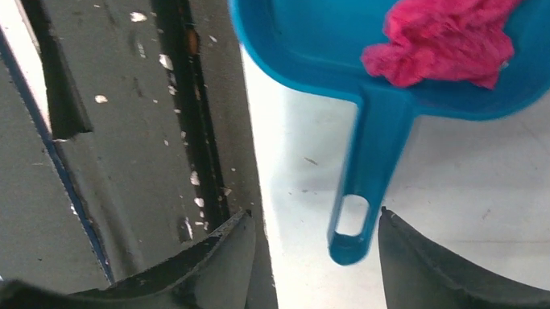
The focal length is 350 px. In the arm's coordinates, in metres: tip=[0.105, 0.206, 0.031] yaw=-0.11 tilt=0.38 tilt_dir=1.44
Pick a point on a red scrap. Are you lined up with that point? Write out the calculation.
Red scrap: pixel (448, 45)
Spot straight below the gripper: (316, 187)
Gap right in the image: about 0.048 m
Gap up in the image: about 0.068 m
Image right, in the arm's axes = (cos(yaw), sin(yaw)) = (cos(-0.11), sin(-0.11)) = (0.994, -0.110)
Image up, in the arm's axes = (-sin(yaw), cos(yaw)) = (0.110, 0.994)
Move = gap right * image right + gap up * image up = 0.048 * (0.994, -0.110) + 0.068 * (0.110, 0.994) = (0.055, 0.062) m
New position = tip + move = (0.105, 0.206) + (0.055, 0.062) = (0.160, 0.268) m
Distance to move = sqrt(0.055^2 + 0.062^2) = 0.083 m
Lined up (within 0.02 m)? 0.083 >= 0.02, so no
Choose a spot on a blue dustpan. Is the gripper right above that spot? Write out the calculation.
Blue dustpan: pixel (306, 23)
Spot straight below the gripper: (316, 187)
Gap right in the image: about -0.004 m
Gap up in the image: about 0.074 m
Image right, in the arm's axes = (cos(yaw), sin(yaw)) = (cos(-0.11), sin(-0.11)) = (0.994, -0.110)
Image up, in the arm's axes = (-sin(yaw), cos(yaw)) = (0.110, 0.994)
Move = gap right * image right + gap up * image up = -0.004 * (0.994, -0.110) + 0.074 * (0.110, 0.994) = (0.004, 0.074) m
New position = tip + move = (0.105, 0.206) + (0.004, 0.074) = (0.109, 0.280) m
Distance to move = sqrt(0.004^2 + 0.074^2) = 0.074 m
Lined up (within 0.02 m)? 0.074 >= 0.02, so no
